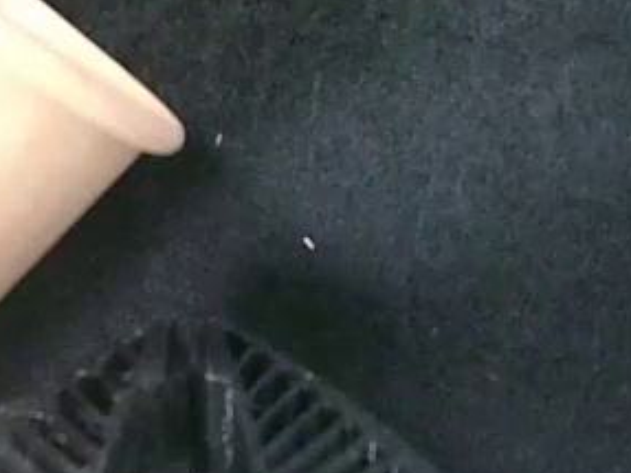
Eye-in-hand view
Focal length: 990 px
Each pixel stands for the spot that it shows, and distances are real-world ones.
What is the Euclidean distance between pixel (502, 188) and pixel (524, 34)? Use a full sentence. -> The estimated distance from pixel (524, 34) to pixel (502, 188) is 2.4 cm.
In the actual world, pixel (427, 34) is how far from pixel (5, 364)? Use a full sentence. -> The 3D distance between pixel (427, 34) and pixel (5, 364) comes to 8.0 cm.
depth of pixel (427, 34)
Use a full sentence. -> In this image, the depth of pixel (427, 34) is roughly 15.0 cm.
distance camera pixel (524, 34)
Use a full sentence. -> The distance from the camera to pixel (524, 34) is 15.0 cm.
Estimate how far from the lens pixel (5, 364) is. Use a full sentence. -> In camera coordinates, pixel (5, 364) has a depth of 14.6 cm.
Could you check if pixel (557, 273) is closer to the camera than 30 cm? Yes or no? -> Yes.
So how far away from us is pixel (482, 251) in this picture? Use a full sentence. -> In camera coordinates, pixel (482, 251) has a depth of 14.8 cm.
